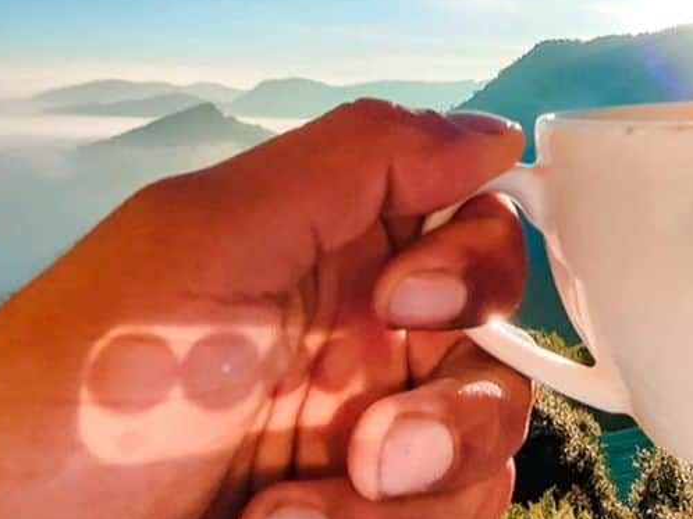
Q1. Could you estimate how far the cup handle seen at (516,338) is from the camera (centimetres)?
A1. 23.0

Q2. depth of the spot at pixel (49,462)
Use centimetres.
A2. 29.0

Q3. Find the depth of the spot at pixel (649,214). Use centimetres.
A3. 16.8

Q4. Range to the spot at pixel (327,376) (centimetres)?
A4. 31.8

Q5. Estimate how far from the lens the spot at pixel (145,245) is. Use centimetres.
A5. 27.1

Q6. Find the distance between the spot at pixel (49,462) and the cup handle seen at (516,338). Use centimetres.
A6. 14.5

